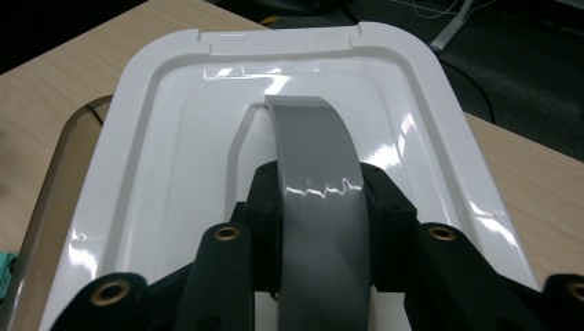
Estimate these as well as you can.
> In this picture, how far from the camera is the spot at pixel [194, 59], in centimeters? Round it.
It's 21 cm away.
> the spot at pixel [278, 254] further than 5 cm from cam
Yes.
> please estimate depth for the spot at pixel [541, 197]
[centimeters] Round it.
About 36 cm.
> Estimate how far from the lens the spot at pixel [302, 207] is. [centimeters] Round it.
8 cm.
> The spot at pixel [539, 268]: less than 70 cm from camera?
Yes.
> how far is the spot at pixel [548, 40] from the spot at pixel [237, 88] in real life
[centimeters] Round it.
About 220 cm apart.
